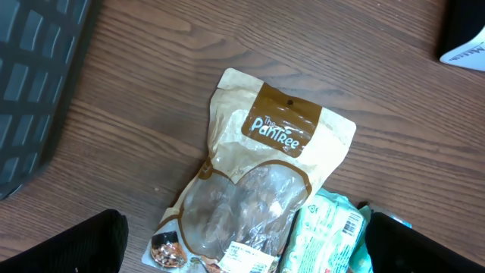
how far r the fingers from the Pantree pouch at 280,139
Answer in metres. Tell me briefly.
approx 0.16 meters
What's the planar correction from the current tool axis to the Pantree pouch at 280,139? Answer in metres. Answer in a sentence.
Shift 0.04 meters right and 0.04 meters down.
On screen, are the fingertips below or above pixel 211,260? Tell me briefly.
The fingertips appear above pixel 211,260 in the picture.
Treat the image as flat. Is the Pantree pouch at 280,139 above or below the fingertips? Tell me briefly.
The Pantree pouch at 280,139 appears above the fingertips in the image.
